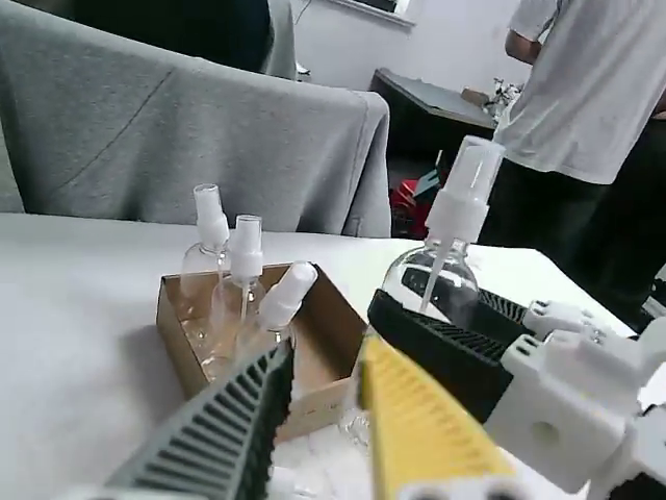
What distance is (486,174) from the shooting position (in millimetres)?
193

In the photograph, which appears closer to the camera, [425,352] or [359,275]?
[425,352]

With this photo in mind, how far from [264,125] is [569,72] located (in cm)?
77.8

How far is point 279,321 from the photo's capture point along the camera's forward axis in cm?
30.1

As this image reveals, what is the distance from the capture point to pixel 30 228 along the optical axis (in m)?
0.49

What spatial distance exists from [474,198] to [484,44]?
2.62 m

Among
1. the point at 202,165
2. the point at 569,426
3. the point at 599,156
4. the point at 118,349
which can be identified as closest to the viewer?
the point at 569,426

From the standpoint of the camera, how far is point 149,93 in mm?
459

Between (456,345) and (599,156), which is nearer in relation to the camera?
(456,345)

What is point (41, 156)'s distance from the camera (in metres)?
0.46

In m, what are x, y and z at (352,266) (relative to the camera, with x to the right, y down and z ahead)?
(0.023, 0.019, 0.609)

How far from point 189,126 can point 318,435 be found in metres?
0.33

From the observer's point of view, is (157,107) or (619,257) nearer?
(157,107)

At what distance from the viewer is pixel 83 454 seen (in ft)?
1.01

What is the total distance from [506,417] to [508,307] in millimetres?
59

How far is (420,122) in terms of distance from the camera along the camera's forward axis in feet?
7.16

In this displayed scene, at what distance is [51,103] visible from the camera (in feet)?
1.43

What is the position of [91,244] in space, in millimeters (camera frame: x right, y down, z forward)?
(-258, -8, 500)

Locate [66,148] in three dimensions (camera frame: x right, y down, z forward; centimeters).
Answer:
(-26.3, -10.1, 46.2)

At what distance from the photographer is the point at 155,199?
525 millimetres

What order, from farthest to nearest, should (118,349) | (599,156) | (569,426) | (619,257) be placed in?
(619,257) → (599,156) → (118,349) → (569,426)

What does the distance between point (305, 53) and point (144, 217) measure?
198.1 cm

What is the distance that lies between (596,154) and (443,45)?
162.2 cm
